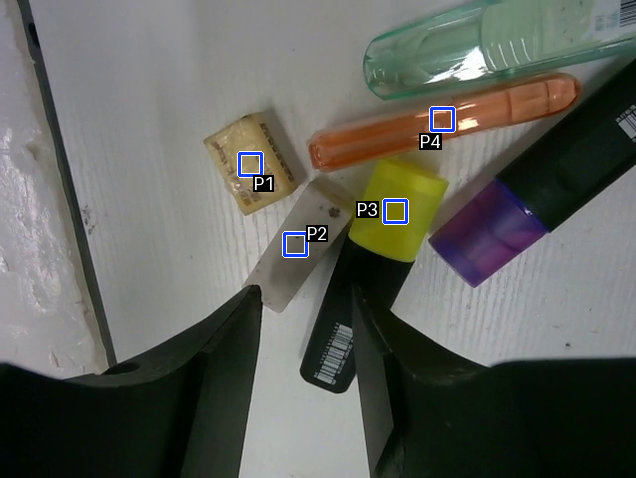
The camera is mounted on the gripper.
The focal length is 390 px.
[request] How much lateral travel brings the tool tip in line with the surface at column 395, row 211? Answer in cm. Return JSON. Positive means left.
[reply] {"left_cm": -3.2}
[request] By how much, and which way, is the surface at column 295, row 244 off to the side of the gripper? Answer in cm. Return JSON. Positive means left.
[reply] {"left_cm": 0.4}
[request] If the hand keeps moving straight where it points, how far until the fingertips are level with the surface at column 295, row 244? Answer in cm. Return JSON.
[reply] {"estimate_cm": 1.7}
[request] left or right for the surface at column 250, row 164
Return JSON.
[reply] {"estimate": "left"}
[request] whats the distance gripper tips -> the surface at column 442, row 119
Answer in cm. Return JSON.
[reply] {"estimate_cm": 7.7}
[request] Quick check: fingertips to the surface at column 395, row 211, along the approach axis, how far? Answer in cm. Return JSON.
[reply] {"estimate_cm": 1.6}
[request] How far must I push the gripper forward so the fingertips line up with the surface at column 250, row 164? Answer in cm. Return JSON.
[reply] {"estimate_cm": 3.3}
